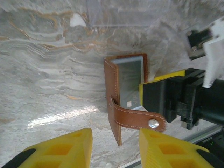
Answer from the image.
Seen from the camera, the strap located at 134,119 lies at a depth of 15.8 centimeters.
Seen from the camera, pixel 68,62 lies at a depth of 19.9 centimeters.
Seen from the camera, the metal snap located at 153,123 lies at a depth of 14.6 centimeters.
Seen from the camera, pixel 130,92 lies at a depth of 24.3 centimeters.
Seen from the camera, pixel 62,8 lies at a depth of 17.8 centimeters.
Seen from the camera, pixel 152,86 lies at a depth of 19.0 centimeters.
